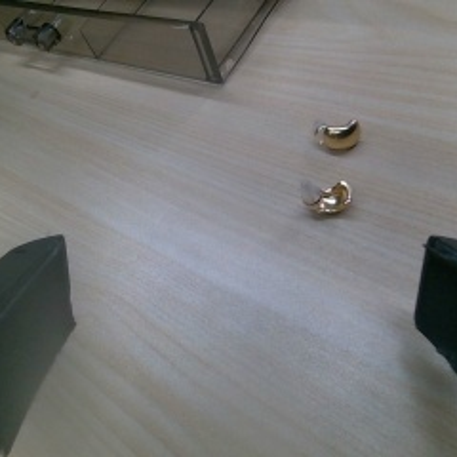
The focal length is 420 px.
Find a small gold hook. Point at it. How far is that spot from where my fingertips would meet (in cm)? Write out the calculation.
Where the fingertips would meet: at (237, 252), depth: about 11.2 cm
Small gold hook: at (324, 200), depth: about 13.4 cm
Forward = object depth - fingertip depth = 13.4 - 11.2 = 2.2 cm
Right of the fingertips: about 3.0 cm
Down from the fingertips: about -1.5 cm
Total distance = sqrt(forward^2 + right^2 + down^2) = sqrt(2.2^2 + 3.0^2 + (-1.5)^2) = 4.0 cm
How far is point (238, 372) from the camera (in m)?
0.116
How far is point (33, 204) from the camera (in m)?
0.173
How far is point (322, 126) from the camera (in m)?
0.146
